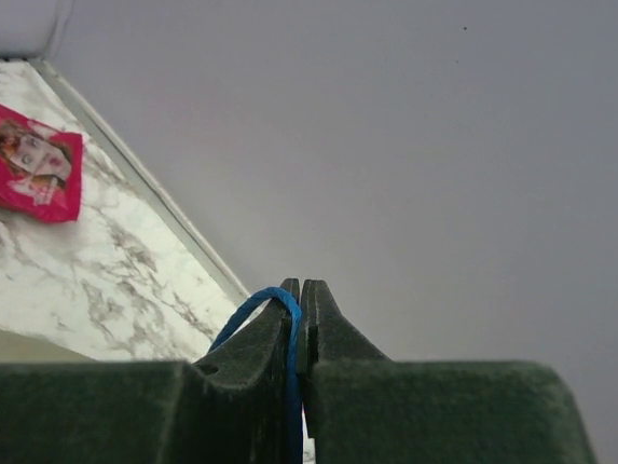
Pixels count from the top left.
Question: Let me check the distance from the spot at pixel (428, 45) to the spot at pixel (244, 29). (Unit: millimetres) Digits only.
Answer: 245

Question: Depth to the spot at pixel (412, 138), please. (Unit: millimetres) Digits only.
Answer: 484

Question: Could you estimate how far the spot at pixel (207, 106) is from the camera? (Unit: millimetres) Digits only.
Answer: 623

